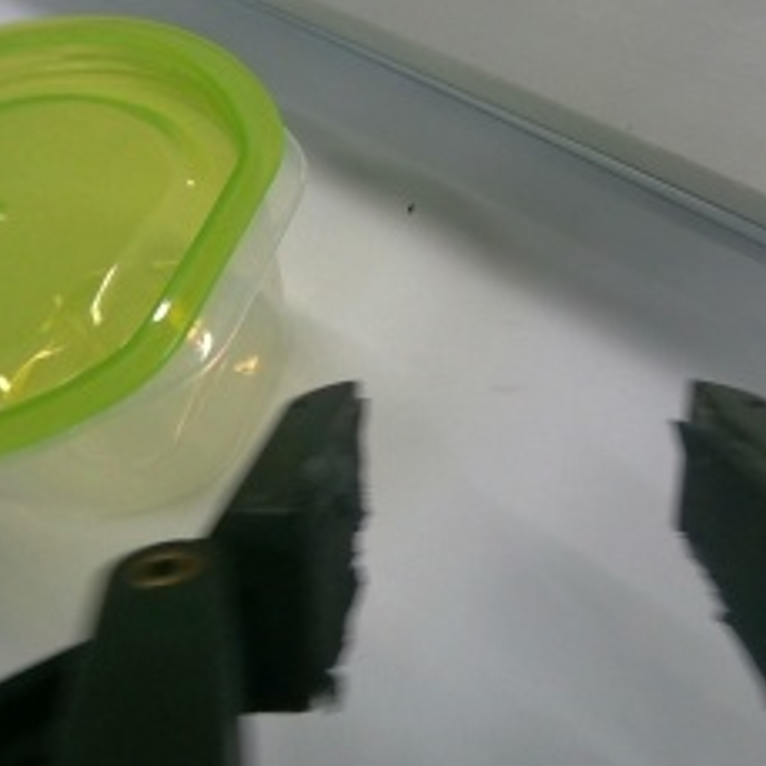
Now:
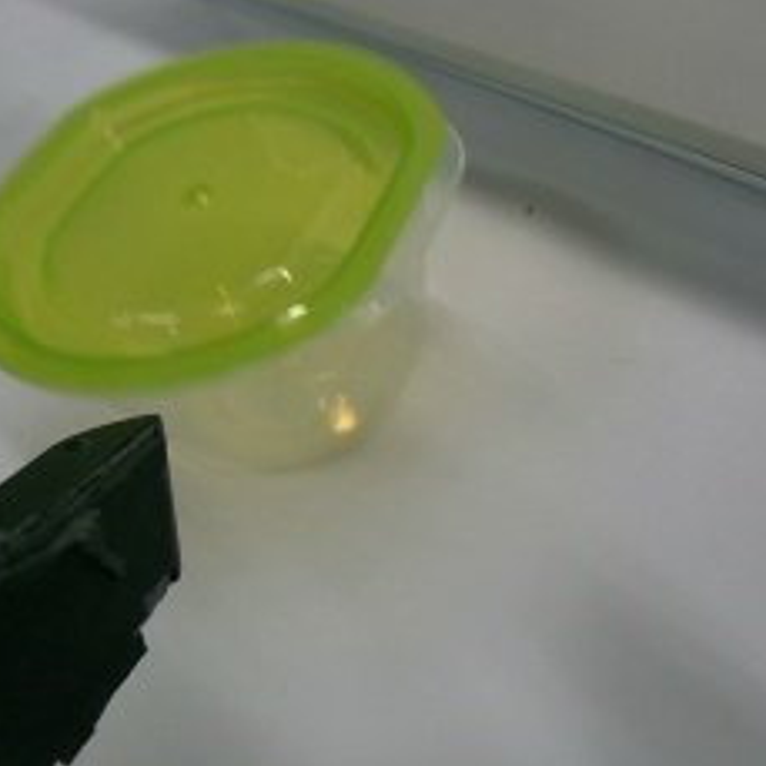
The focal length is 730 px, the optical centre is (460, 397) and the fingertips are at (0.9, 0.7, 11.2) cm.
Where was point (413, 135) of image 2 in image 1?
[246, 134]
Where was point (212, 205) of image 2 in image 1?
[10, 223]
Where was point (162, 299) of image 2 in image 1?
out of view
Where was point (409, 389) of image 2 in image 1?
[271, 414]
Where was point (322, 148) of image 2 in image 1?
[144, 148]
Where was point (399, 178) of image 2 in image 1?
[234, 183]
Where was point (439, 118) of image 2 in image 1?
[274, 114]
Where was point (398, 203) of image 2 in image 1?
[235, 212]
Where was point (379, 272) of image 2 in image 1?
[212, 297]
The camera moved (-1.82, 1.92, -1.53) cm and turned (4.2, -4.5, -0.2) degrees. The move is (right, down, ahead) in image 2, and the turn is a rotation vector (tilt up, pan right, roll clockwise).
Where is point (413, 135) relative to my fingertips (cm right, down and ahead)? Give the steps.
Same point in image 1: (246, 134)
Lens distortion: small
Corrected for the turn = (246, 134) rotated by (-4.2, 4.5, 0.2) degrees = (312, 197)
Disparity in x = 312 − 413 = -101 px
Pixels from centre = 312 − 460 = -148 px
Depth = (focal length × move right − pixels from centre × move ahead) / disparity = (730 × (-1.82) − (-148) × (-1.53)) / (-101) = (-1328.6 − 226.44) / (-101) = -1555.04 / (-101) = 15.4 cm
Right of the camera = (x − centre x) × depth / focal length = (413 − 460) × 15.4 / 730 = -1.0 cm
Down from the camera = (y − centre y) × depth / focal length = (135 − 397) × 15.4 / 730 = -5.5 cm
From the fingertips = (right, down, depth) − fingertips = (-1.0, -5.5, 15.4) − (0.9, 0.7, 11.2) = (-1.9, -6.2, 4.2) cm
Would the fingertips close on that exact spot? no
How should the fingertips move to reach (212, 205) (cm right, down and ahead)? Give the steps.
Same point in image 1: (10, 223)
Lens distortion: small
Corrected for the turn = (10, 223) rotated by (-4.2, 4.5, 0.2) degrees = (92, 284)
Disparity in x = 92 − 212 = -120 px
Pixels from centre = 92 − 460 = -368 px
Depth = (focal length × move right − pixels from centre × move ahead) / disparity = (730 × (-1.82) − (-368) × (-1.53)) / (-120) = (-1328.6 − 563.04) / (-120) = -1891.64 / (-120) = 15.8 cm
Right of the camera = (x − centre x) × depth / focal length = (212 − 460) × 15.8 / 730 = -5.4 cm
Down from the camera = (y − centre y) × depth / focal length = (205 − 397) × 15.8 / 730 = -4.2 cm
From the fingertips = (right, down, depth) − fingertips = (-5.4, -4.2, 15.8) − (0.9, 0.7, 11.2) = (-6.3, -4.9, 4.6) cm
Would the fingertips close on that exact spot? no
